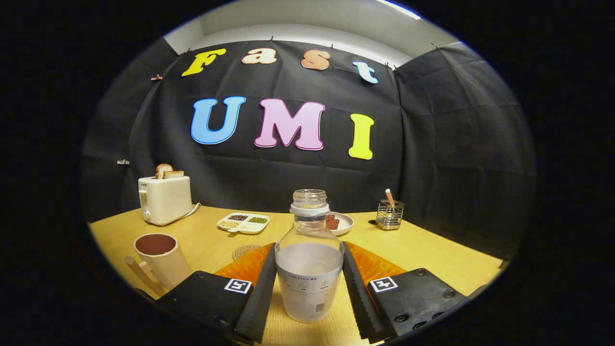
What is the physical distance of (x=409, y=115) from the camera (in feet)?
2.674

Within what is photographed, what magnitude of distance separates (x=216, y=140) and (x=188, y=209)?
0.406m

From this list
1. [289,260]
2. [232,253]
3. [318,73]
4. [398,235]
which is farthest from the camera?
[318,73]

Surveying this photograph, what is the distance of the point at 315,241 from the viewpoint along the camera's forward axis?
0.113 meters

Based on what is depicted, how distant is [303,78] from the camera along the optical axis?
2.353ft

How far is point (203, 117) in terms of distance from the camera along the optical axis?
621mm

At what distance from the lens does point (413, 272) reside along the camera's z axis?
6.6 cm

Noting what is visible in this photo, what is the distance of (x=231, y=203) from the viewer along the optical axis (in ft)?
2.229

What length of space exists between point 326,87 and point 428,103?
2.117 ft

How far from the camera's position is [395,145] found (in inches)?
32.99

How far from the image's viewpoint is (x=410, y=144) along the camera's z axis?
0.822 metres

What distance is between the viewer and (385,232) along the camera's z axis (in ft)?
1.435

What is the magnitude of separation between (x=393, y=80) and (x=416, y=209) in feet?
3.522

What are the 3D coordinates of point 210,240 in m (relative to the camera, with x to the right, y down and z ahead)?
(-0.240, 0.165, 0.288)

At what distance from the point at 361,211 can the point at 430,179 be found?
45.0 centimetres

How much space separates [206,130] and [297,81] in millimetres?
571

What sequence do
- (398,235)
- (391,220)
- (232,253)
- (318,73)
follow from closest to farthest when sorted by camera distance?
(232,253) < (398,235) < (391,220) < (318,73)

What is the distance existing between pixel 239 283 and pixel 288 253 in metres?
0.050

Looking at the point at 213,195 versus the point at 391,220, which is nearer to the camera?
the point at 391,220

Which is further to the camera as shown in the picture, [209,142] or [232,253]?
[209,142]

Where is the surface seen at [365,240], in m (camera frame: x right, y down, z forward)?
(0.151, 0.198, 0.395)

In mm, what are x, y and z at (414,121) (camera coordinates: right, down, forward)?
(649, -417, 778)

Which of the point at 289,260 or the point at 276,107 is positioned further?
the point at 276,107
